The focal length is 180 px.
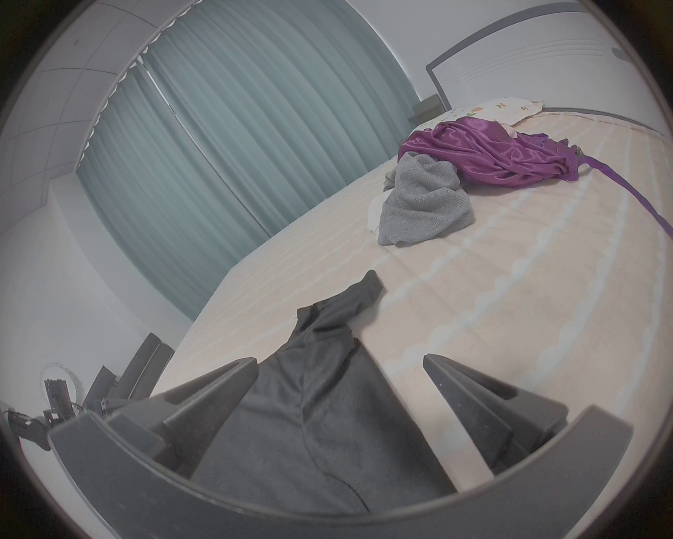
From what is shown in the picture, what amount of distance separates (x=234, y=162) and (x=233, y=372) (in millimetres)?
1608

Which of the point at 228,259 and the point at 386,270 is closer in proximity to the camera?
the point at 386,270

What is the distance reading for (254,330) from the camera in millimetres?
344

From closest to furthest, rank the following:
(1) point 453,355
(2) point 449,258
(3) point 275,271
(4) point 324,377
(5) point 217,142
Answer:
(1) point 453,355 → (4) point 324,377 → (2) point 449,258 → (3) point 275,271 → (5) point 217,142

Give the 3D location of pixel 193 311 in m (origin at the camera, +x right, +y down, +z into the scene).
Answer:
(-1.768, 0.514, 1.865)

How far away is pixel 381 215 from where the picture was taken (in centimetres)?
31.8

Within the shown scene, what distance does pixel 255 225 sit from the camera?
1.460 metres

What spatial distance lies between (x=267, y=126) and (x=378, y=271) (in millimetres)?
1464

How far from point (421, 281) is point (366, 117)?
1517mm

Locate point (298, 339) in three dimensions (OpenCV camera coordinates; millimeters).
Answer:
(-47, 87, 218)

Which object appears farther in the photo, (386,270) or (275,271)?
(275,271)

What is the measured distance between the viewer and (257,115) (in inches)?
40.55

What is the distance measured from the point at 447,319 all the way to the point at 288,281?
355 mm

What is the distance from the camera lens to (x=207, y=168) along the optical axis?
116.9 cm

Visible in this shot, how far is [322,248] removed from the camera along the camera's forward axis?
18.28 inches

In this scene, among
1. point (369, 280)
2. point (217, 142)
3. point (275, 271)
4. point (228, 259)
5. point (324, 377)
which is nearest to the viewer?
point (324, 377)

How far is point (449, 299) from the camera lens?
0.164 metres

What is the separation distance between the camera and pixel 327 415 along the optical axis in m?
0.139

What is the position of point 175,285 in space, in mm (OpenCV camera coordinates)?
(-1848, 175, 1658)

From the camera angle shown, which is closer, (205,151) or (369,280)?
(369,280)

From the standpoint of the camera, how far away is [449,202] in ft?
0.709

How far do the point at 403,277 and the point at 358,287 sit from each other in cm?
6.0

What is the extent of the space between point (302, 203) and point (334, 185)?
0.295 metres
